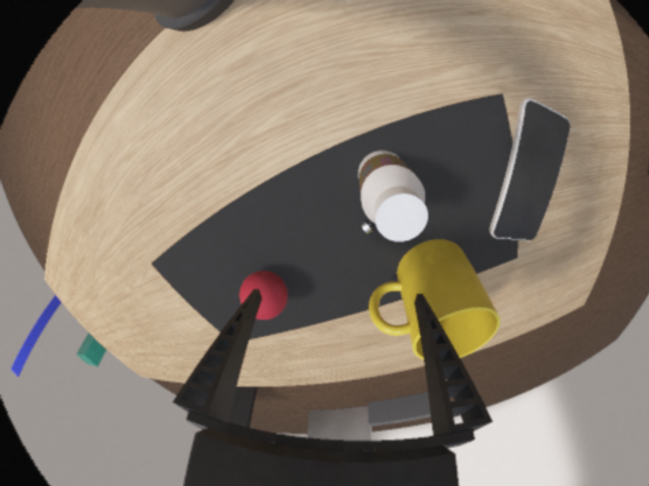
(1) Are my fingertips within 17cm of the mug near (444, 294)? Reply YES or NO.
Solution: YES
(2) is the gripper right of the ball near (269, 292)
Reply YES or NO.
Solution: YES
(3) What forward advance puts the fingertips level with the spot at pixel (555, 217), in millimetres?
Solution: 115mm
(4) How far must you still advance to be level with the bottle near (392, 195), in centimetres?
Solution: 1.7cm
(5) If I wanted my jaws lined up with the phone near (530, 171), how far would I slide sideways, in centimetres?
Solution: right 19.4cm
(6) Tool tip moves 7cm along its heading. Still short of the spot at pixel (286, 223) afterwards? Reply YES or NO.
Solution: YES
